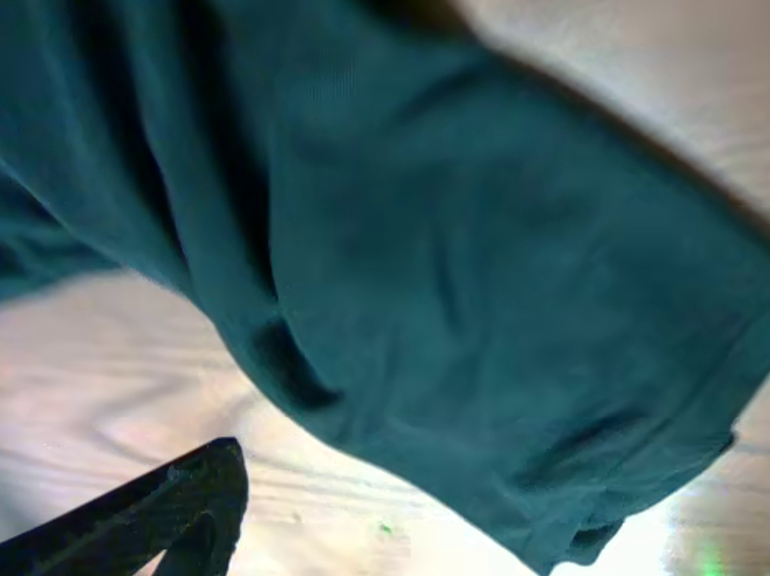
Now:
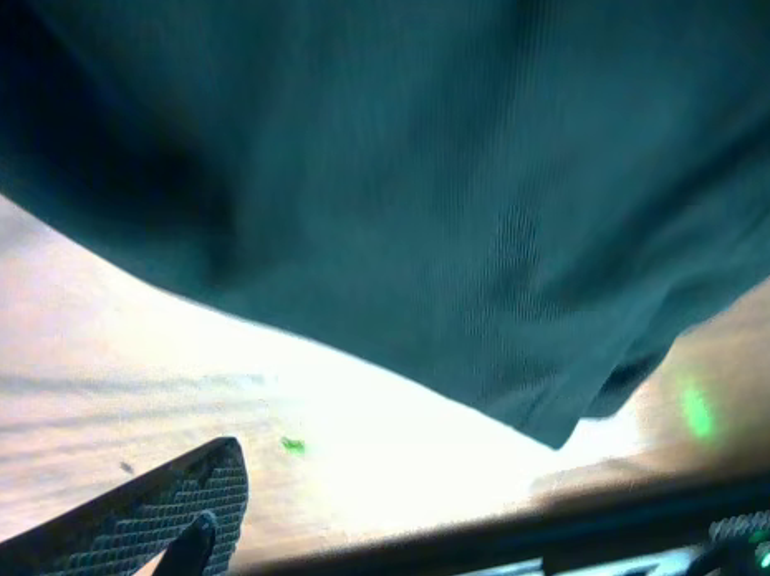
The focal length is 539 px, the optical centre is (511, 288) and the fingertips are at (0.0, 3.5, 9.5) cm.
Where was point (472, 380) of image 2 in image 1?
[485, 518]
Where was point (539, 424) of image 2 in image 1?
[530, 555]
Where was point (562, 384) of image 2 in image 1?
[541, 533]
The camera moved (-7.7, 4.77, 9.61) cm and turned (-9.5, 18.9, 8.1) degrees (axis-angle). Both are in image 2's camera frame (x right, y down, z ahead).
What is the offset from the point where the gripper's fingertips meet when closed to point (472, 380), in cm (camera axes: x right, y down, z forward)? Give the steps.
In image 1: (485, 518)
Lens distortion: small
Corrected for the turn = (485, 518) rotated by (9.5, -18.9, -8.1) degrees = (332, 443)
Parallax in x = 332 - 472 = -140 px
Pixels from centre = 332 - 511 = -179 px
Depth = (focal length * move right - pixels from centre * move ahead) / parallax = (539 * (-7.7) - (-179) * 9.61) / (-140) = (-4150.3 - (-1720.19)) / (-140) = -2430.11 / (-140) = 17.4 cm
Right of the camera = (x - centre x) * depth / focal length = (472 - 511) * 17.4 / 539 = -1.3 cm
Down from the camera = (y - centre y) * depth / focal length = (380 - 288) * 17.4 / 539 = 3.0 cm
From the fingertips = (right, down, depth) - fingertips = (-1.3, 3.0, 17.4) - (0.0, 3.5, 9.5) = (-1.3, -0.5, 7.9) cm
Would closing now pinch that exact spot? no
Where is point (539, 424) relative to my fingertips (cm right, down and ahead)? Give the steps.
In image 1: (530, 555)
Lens distortion: small
Corrected for the turn = (530, 555) rotated by (9.5, -18.9, -8.1) degrees = (383, 465)
Parallax in x = 383 - 539 = -156 px
Pixels from centre = 383 - 511 = -128 px
Depth = (focal length * move right - pixels from centre * move ahead) / parallax = (539 * (-7.7) - (-128) * 9.61) / (-156) = (-4150.3 - (-1230.08)) / (-156) = -2920.22 / (-156) = 18.7 cm
Right of the camera = (x - centre x) * depth / focal length = (539 - 511) * 18.7 / 539 = 1.0 cm
Down from the camera = (y - centre y) * depth / focal length = (424 - 288) * 18.7 / 539 = 4.7 cm
From the fingertips = (right, down, depth) - fingertips = (1.0, 4.7, 18.7) - (0.0, 3.5, 9.5) = (1.0, 1.2, 9.2) cm
Would closing now pinch that exact spot? no
